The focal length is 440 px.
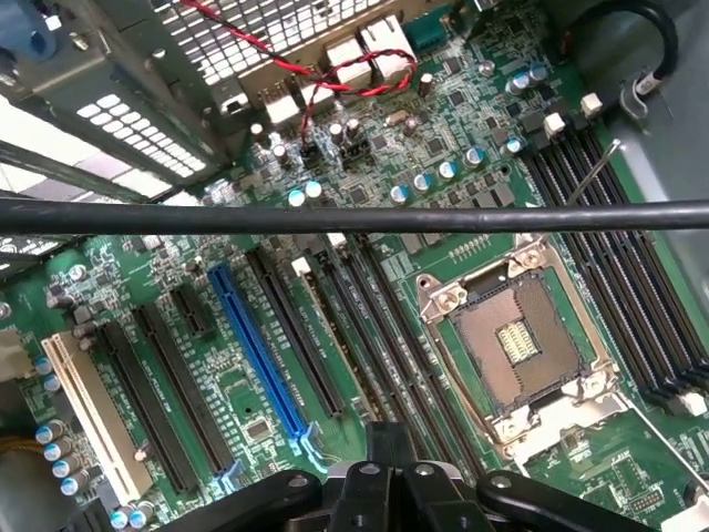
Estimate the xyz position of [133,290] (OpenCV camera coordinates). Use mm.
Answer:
(-110, 10, 217)

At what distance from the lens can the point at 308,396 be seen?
217mm

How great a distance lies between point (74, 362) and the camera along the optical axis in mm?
201

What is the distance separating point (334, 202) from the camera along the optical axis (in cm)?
21.9

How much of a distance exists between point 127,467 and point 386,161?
0.629 feet

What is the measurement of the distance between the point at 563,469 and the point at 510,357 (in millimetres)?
63

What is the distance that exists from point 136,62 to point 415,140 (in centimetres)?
13.2

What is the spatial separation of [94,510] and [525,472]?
21.0 centimetres

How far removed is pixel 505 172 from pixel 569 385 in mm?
112

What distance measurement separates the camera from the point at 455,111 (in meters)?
0.220

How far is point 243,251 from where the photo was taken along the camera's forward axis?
0.218 metres

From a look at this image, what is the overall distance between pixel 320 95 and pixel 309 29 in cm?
3.2

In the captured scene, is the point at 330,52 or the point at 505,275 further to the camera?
the point at 505,275

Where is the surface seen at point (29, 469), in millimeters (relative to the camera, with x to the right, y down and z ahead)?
(-154, 94, 205)

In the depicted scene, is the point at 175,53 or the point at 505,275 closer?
the point at 175,53

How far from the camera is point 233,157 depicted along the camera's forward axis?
219mm

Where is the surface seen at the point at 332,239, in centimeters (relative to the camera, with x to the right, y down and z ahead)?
(-0.9, -1.4, 19.9)

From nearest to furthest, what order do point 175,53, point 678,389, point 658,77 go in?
point 175,53 < point 658,77 < point 678,389

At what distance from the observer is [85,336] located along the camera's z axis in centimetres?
20.7

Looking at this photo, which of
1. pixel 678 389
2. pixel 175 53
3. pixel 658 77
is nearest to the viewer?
pixel 175 53

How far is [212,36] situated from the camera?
15.2cm

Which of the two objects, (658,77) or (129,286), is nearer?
(658,77)

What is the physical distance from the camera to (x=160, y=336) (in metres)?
0.212
